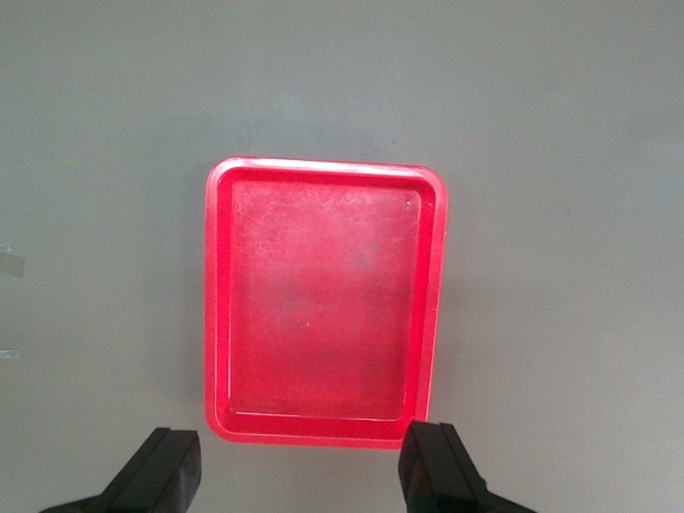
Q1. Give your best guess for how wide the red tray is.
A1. 26.2 centimeters

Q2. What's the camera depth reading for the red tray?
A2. 54.4 centimeters

